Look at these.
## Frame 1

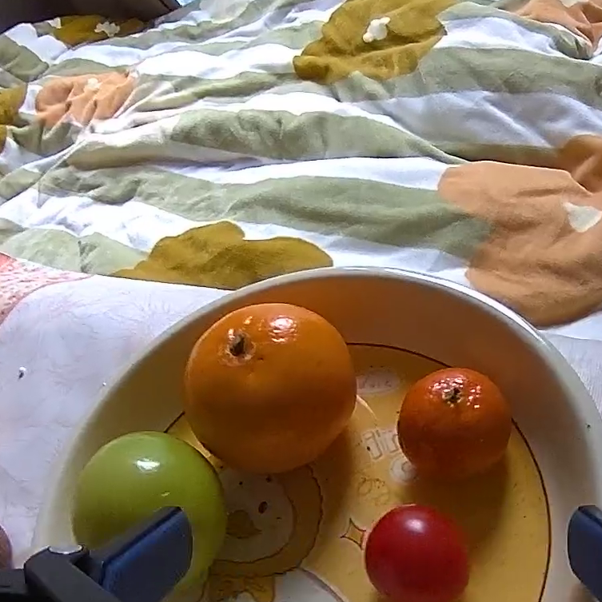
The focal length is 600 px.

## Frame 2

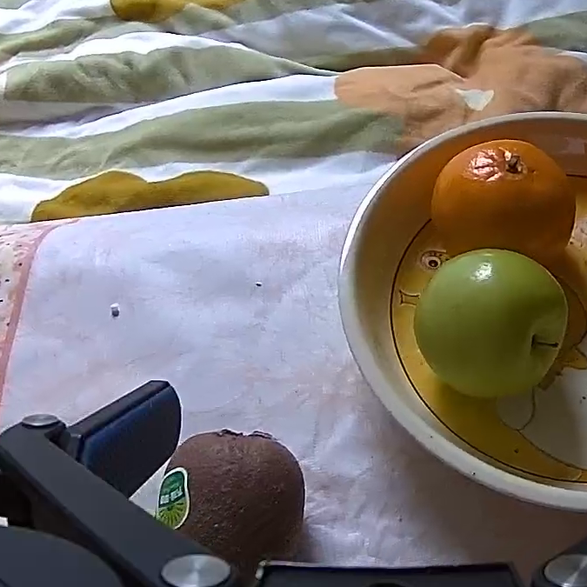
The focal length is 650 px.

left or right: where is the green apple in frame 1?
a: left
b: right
a
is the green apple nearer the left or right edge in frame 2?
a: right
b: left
a
